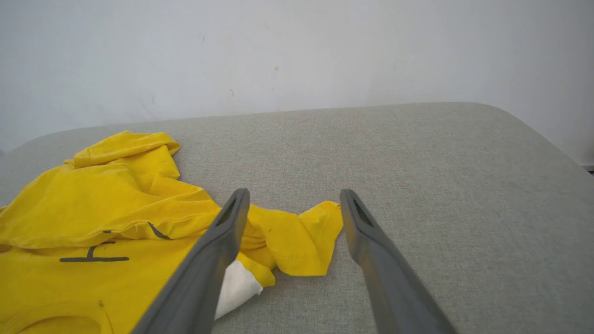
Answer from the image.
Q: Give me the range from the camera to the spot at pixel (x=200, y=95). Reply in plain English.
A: It's 59.1 centimeters away.
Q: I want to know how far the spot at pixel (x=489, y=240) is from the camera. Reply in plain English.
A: It's 19.6 centimeters away.
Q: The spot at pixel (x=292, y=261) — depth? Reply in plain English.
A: Depth: 17.3 centimeters.
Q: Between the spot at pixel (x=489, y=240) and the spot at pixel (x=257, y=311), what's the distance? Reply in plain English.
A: It's about 20.6 centimeters.
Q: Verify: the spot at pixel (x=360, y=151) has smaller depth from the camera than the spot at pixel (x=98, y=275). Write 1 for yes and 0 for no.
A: 0
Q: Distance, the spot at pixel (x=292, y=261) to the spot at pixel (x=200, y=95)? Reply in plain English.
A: Straight line: 54.5 centimeters.
